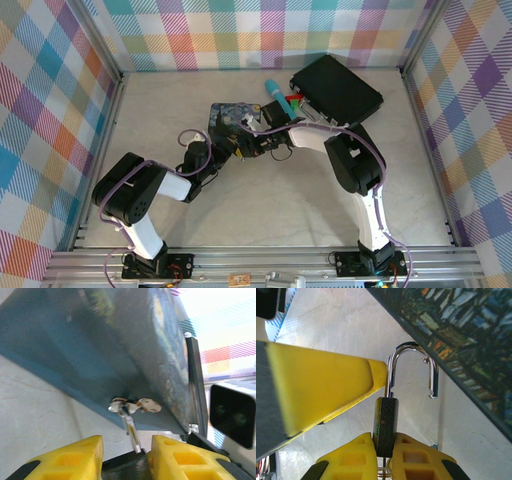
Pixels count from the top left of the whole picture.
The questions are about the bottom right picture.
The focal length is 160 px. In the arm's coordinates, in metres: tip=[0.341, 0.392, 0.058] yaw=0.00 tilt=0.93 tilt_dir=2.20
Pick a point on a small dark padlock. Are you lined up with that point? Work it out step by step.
Small dark padlock: at (385, 426)
Going straight down, the gripper lands at: (418, 438)
Gap right in the picture: about 0.013 m (measured parallel to the ground, though from here the point appears left of the landing spot)
Gap up in the picture: about 0.011 m
Picture right, in the arm's axes = (cos(yaw), sin(yaw)) = (cos(0.00), sin(0.00)) = (1.000, 0.000)
Picture up, in the arm's axes = (-sin(yaw), cos(yaw)) = (0.000, 1.000)
Move = gap right * picture right + gap up * picture up = 0.013 * (1.000, 0.000) + 0.011 * (0.000, 1.000) = (0.013, 0.011) m
Goal = tip + move = (0.341, 0.392) + (0.013, 0.011) = (0.354, 0.403) m
Distance to move = sqrt(0.013^2 + 0.011^2) = 0.017 m
Lined up (within 0.02 m)? 0.017 < 0.02, so yes
